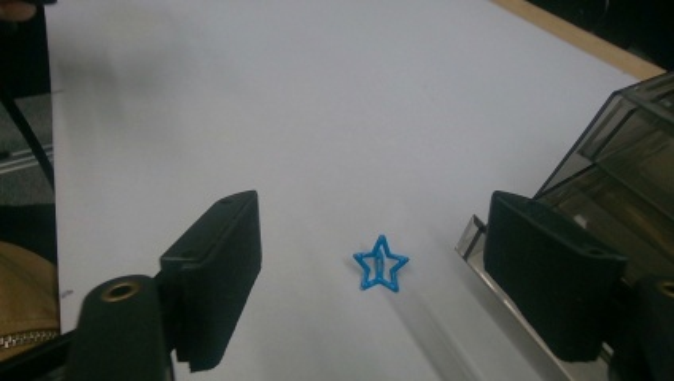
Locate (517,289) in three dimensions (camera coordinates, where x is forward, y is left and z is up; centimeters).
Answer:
(9.0, -4.8, -2.6)

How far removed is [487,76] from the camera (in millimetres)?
330

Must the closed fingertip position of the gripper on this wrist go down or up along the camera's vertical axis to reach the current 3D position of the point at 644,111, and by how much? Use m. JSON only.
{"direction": "up", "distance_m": 0.039}

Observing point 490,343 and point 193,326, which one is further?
point 490,343

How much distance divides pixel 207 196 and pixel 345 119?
12.4 cm

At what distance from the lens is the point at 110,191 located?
0.22 m

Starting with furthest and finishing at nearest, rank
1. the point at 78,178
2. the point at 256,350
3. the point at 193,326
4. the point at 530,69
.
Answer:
the point at 530,69 → the point at 78,178 → the point at 256,350 → the point at 193,326

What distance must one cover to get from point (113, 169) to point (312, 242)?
0.485ft

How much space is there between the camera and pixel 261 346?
16.8 cm

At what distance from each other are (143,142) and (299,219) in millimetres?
136

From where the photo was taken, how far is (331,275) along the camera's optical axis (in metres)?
0.19

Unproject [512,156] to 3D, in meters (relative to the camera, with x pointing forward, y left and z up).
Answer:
(0.260, -0.134, 0.027)

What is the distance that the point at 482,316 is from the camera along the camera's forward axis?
0.18 meters

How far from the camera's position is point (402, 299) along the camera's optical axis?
186mm

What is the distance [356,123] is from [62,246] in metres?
0.21

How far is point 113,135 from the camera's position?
255mm

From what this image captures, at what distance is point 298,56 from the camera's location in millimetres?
342

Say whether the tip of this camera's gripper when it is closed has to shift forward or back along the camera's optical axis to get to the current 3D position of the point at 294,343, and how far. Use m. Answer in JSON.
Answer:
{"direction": "forward", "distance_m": 0.057}

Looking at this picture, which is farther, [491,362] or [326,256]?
[326,256]

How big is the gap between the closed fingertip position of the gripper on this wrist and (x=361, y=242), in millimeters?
98

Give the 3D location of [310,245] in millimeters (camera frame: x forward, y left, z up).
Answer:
(205, 15, -32)

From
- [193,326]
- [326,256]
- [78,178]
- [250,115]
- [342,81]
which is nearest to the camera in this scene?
[193,326]

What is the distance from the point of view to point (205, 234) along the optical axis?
75 millimetres

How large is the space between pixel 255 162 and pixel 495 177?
171 millimetres

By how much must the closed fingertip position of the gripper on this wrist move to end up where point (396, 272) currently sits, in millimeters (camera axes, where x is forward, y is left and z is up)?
(84, -26, -38)

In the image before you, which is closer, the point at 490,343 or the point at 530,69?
the point at 490,343

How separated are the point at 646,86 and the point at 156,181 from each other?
0.27 metres
